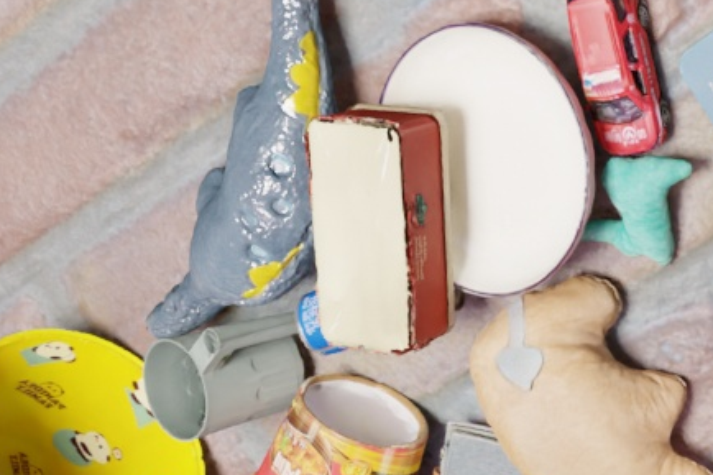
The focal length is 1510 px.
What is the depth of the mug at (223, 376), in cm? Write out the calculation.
Edges: (145, 398), (303, 355)
True size ~ 13.3 cm
Size in pixels = sqrt((303 - 145)**2 + (398 - 355)**2) = 164 px
Depth = focal length * true size / size in pixels = 1510 * 13.3 / 164 = 122.5 cm
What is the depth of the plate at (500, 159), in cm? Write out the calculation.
Edges: (438, 29), (542, 283)
True size ~ 19.5 cm
Size in pixels = sqrt((542 - 438)**2 + (283 - 29)**2) = 274 px
Depth = focal length * true size / size in pixels = 1510 * 19.5 / 274 = 107.5 cm
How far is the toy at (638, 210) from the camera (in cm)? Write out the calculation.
Edges: (656, 155), (628, 256)
True size ~ 7.3 cm
Size in pixels = sqrt((656 - 628)**2 + (256 - 155)**2) = 105 px
Depth = focal length * true size / size in pixels = 1510 * 7.3 / 105 = 105.0 cm
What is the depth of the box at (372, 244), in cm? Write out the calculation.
Edges: (374, 106), (388, 353)
True size ~ 17.6 cm
Size in pixels = sqrt((388 - 374)**2 + (353 - 106)**2) = 247 px
Depth = focal length * true size / size in pixels = 1510 * 17.6 / 247 = 107.6 cm
